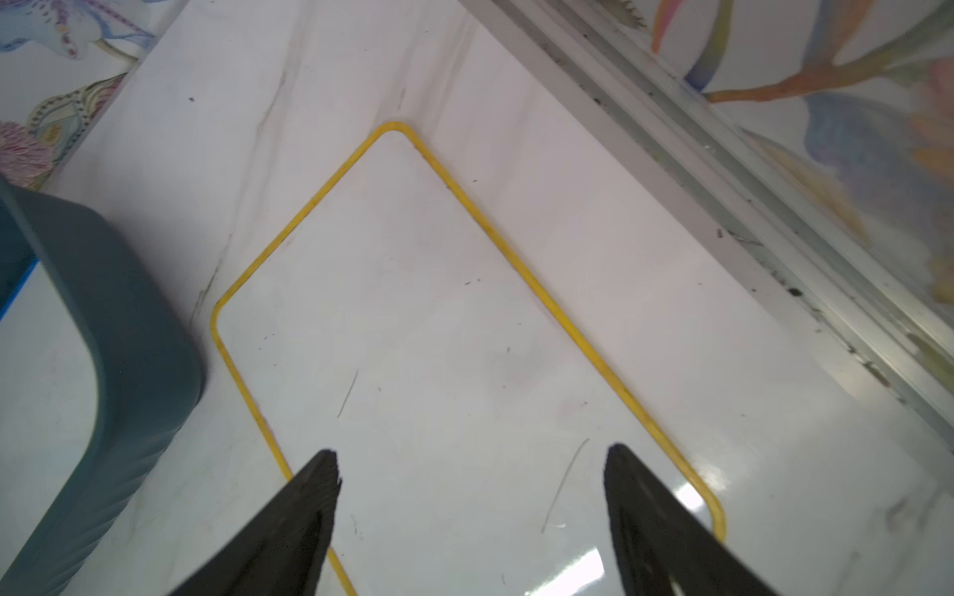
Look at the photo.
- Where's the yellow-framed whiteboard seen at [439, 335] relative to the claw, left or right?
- Left
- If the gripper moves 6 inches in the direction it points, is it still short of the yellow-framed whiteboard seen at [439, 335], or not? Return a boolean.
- False
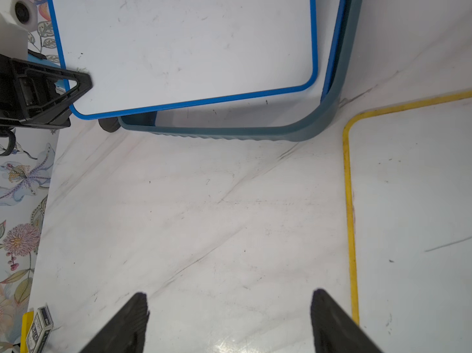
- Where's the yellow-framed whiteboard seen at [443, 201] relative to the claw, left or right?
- Right
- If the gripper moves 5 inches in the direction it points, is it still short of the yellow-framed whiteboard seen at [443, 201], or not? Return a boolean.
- False
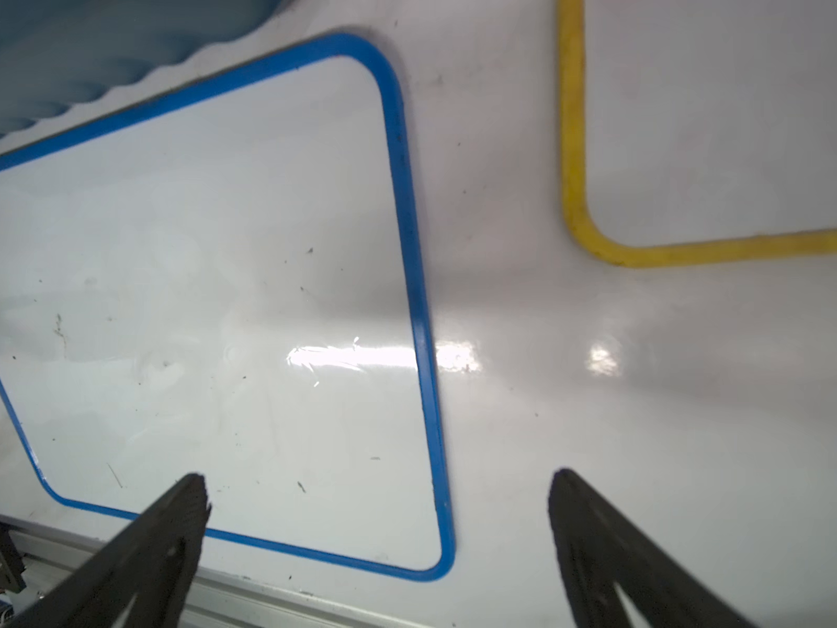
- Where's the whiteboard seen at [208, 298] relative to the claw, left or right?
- Left
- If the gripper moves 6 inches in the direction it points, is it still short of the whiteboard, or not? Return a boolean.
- False
